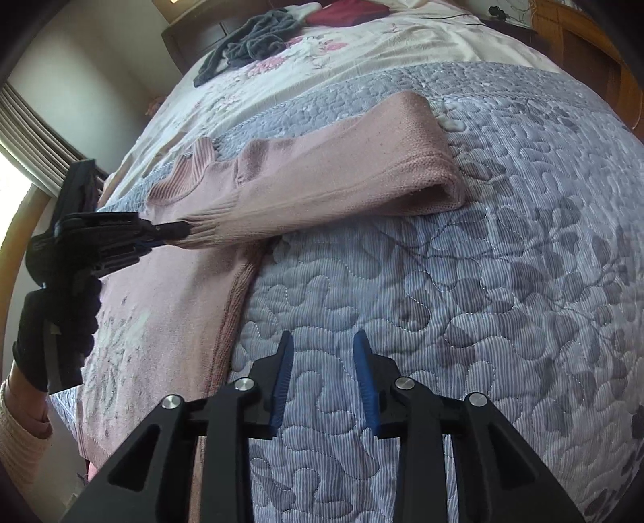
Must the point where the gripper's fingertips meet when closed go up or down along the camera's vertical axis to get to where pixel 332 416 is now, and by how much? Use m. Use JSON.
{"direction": "down", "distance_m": 0.049}

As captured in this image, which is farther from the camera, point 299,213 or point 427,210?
point 299,213

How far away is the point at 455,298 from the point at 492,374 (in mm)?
51

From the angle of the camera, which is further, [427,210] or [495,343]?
[427,210]

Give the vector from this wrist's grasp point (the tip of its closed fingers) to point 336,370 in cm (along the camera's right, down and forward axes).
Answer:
(0.8, 2.2, 1.3)

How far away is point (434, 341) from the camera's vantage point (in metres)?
0.127

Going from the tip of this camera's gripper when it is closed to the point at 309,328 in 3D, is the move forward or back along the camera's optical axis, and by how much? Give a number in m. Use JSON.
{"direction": "forward", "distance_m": 0.030}

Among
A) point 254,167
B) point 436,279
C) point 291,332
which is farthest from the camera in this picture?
point 254,167

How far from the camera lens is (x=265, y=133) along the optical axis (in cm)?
35.0

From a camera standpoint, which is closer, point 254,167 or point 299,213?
point 299,213

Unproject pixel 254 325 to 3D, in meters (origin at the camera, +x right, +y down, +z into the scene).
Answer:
(-0.052, 0.040, 0.182)

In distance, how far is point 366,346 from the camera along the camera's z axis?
0.343ft

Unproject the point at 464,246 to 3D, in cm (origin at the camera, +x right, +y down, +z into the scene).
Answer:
(9.2, -1.8, 14.0)

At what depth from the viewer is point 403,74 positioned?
269 millimetres

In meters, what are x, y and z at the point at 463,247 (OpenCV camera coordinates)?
(0.091, -0.017, 0.140)

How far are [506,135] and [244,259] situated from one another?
0.276m

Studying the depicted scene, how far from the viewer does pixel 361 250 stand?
171mm

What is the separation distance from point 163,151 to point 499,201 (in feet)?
2.611

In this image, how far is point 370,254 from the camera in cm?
16.6

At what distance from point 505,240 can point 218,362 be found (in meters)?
0.227

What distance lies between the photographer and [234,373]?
0.172m

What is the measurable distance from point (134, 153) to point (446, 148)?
3.494ft

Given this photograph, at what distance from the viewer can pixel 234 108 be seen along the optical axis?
0.500m

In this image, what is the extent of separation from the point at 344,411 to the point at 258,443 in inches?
2.68

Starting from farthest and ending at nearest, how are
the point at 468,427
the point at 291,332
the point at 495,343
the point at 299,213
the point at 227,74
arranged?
the point at 227,74 → the point at 299,213 → the point at 291,332 → the point at 495,343 → the point at 468,427

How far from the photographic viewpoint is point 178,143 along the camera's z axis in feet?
1.832

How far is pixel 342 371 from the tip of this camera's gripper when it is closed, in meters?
0.027
